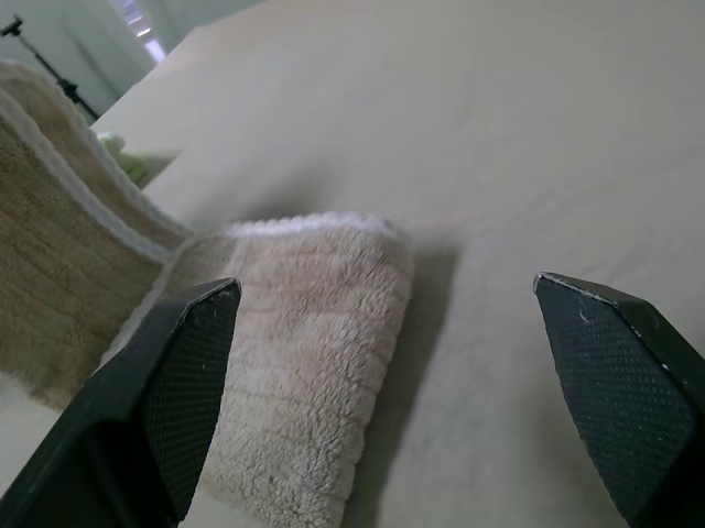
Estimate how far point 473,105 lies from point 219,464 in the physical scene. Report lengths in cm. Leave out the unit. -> 23.9
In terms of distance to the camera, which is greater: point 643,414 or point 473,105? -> point 473,105
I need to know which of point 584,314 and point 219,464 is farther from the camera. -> point 219,464
